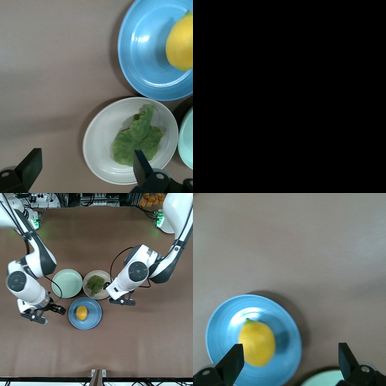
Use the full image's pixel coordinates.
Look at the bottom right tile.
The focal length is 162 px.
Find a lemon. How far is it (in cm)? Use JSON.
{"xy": [256, 343], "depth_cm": 26.7}
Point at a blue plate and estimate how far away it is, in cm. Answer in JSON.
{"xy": [221, 327], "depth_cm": 32.0}
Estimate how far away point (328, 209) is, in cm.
28.7
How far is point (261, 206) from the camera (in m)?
0.304
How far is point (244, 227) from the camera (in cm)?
31.2
